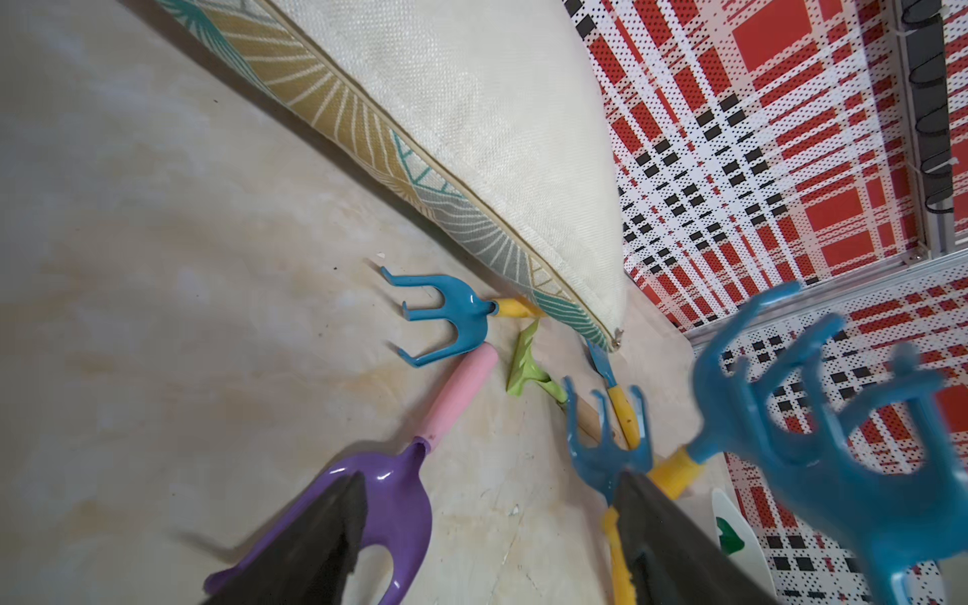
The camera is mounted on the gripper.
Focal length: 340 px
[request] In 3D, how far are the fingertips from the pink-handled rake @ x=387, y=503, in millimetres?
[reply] 131
